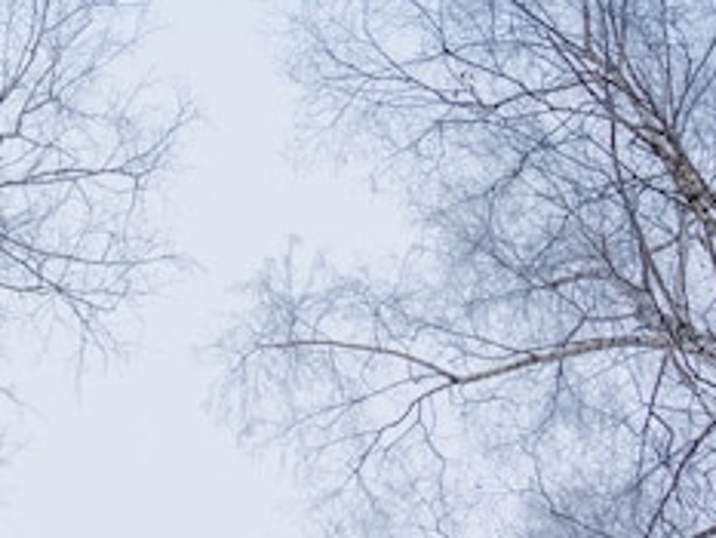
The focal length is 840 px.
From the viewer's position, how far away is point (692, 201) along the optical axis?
2.47m

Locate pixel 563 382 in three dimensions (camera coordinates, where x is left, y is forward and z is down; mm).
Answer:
(-982, 4777, 597)

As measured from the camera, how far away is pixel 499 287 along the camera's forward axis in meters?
5.13

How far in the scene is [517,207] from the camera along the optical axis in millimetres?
5020

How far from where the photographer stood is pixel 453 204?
491cm

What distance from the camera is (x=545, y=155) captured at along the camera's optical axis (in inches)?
162

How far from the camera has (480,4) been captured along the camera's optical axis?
14.0 feet

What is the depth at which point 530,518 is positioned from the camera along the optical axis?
5793 millimetres

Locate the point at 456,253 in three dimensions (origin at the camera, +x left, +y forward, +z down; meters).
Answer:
(-0.50, 5.19, -0.08)

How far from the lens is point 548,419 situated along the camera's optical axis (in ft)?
14.9

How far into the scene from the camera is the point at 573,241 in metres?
4.85

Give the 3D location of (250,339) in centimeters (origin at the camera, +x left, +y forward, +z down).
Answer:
(60, 454, 38)
